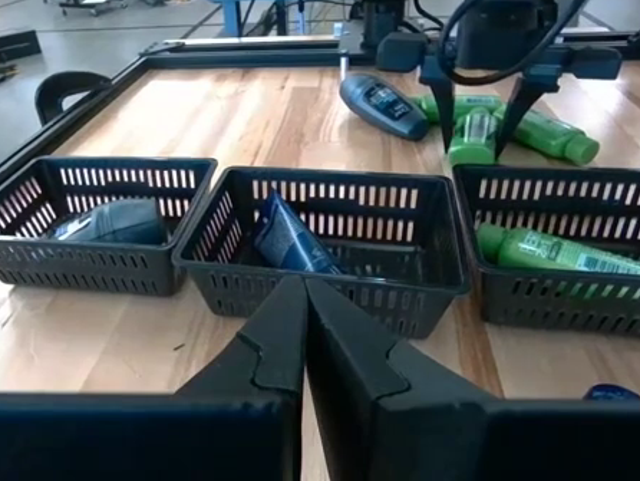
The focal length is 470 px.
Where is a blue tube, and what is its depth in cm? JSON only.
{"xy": [286, 243], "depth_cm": 30.8}
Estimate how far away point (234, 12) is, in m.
1.82
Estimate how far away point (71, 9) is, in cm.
595.1
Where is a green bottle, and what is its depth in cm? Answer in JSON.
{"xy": [471, 150], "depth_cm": 40.4}
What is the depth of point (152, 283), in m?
0.30
